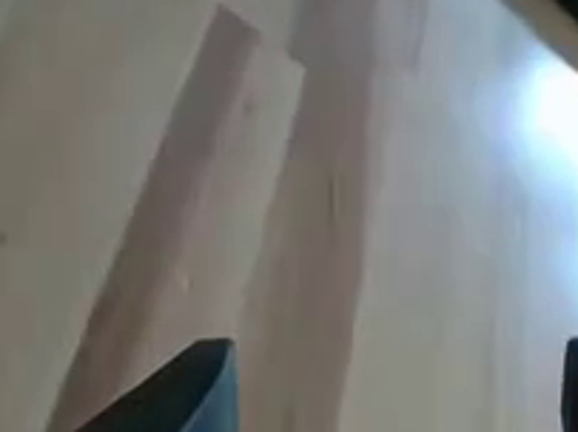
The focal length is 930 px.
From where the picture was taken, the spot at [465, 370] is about 34.7 cm away.
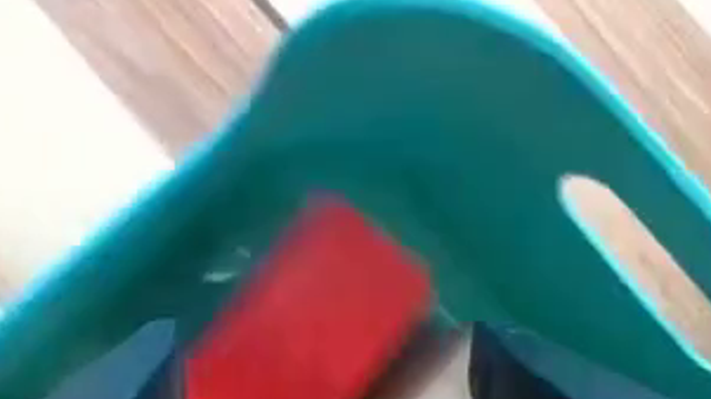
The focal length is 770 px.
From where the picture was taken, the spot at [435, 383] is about 16.0 cm away.
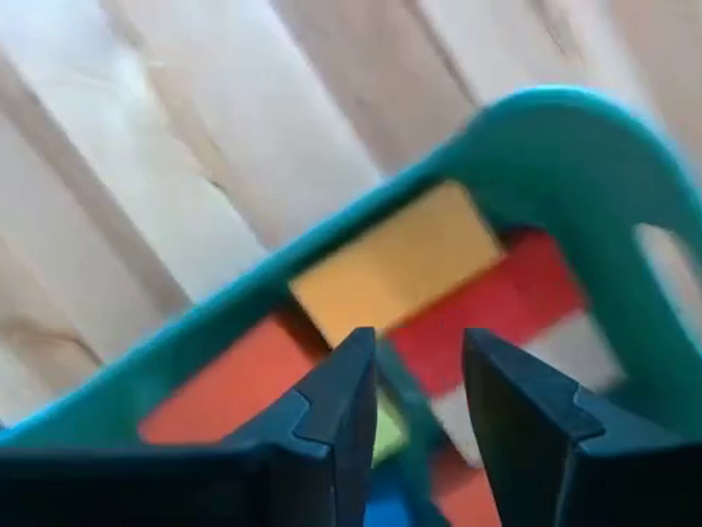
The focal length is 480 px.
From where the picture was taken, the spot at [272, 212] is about 18.1 cm away.
